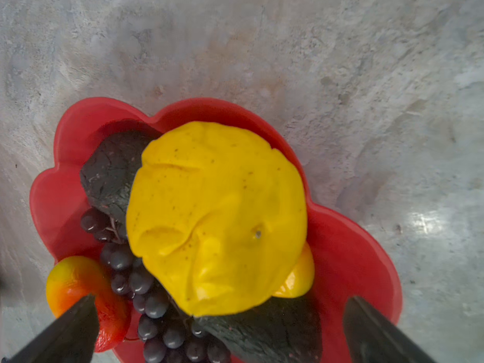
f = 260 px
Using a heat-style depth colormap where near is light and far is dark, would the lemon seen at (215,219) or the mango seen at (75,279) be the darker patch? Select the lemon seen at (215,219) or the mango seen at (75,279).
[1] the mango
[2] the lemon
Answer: 1
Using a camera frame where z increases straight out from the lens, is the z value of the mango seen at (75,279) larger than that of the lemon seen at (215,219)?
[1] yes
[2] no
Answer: 1
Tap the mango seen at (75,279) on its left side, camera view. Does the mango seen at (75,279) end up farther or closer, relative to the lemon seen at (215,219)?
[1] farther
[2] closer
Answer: 2
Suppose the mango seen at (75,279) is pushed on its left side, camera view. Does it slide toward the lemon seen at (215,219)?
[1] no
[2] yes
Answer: 2
